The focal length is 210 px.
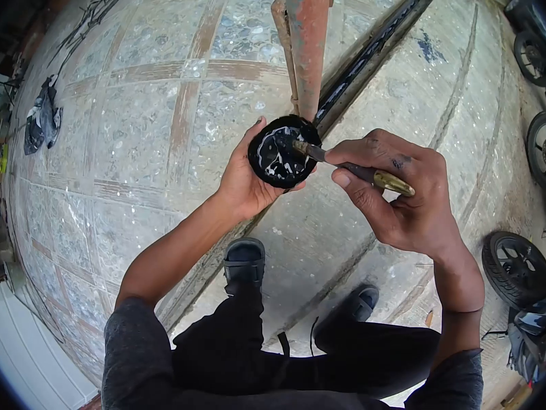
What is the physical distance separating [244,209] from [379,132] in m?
0.197

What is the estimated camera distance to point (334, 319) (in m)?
0.642

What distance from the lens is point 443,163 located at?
0.112 meters

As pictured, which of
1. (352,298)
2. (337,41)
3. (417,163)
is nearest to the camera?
(417,163)

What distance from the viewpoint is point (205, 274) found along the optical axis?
2.310 ft

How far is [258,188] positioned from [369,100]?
483mm

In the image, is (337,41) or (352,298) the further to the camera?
(352,298)

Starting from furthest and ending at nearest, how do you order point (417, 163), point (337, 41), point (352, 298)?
point (352, 298) > point (337, 41) > point (417, 163)

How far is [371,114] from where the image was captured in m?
0.533

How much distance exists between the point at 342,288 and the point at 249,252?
32.9 cm

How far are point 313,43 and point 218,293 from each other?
695mm

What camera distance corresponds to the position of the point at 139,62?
0.462 m

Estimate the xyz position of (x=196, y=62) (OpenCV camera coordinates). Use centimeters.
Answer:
(-22.6, -41.6, 48.6)

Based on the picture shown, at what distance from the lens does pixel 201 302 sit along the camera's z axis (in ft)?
1.989

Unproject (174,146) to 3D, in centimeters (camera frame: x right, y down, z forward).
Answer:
(-28.2, -16.6, 53.6)

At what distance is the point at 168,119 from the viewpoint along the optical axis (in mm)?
519

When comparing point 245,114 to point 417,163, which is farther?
point 245,114

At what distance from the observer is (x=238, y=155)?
0.827 feet

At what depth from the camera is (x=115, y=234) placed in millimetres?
579

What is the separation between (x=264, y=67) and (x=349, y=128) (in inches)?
11.92

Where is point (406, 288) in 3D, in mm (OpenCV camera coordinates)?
(485, 307, 611)

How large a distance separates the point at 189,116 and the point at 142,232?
39.6 cm
